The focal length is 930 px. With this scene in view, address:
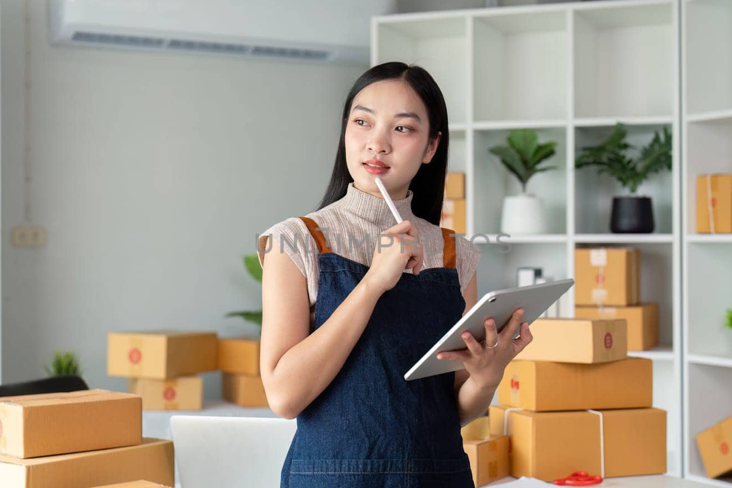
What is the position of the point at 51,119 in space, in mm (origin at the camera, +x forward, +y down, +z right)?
(3892, -517, -1306)

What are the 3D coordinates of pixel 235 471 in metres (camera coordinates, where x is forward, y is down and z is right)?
(1.80, 0.44, -0.25)

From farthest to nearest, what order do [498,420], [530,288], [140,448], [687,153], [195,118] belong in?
1. [195,118]
2. [687,153]
3. [498,420]
4. [140,448]
5. [530,288]

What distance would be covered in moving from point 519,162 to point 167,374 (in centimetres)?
166

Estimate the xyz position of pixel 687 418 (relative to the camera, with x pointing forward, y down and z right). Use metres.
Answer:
(3.52, 0.66, 1.22)

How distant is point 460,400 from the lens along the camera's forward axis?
1.48 metres

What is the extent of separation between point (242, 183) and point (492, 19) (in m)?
1.34

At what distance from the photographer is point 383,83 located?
144cm

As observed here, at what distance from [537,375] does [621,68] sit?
7.24 ft

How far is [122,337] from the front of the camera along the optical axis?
3.66 m

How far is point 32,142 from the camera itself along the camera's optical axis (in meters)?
3.86

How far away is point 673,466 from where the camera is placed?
3.57 m

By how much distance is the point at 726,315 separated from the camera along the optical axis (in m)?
3.57

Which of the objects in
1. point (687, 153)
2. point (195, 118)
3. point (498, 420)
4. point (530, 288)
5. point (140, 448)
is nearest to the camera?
point (530, 288)

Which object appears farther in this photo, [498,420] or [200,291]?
[200,291]

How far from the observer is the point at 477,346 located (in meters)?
1.34

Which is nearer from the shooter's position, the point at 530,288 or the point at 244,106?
the point at 530,288

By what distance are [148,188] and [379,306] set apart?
2921mm

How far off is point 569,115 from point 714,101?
1.81ft

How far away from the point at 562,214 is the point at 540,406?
1.98 metres

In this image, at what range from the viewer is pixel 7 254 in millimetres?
3812

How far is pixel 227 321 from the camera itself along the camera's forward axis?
425 centimetres

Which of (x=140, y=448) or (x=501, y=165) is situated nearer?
(x=140, y=448)
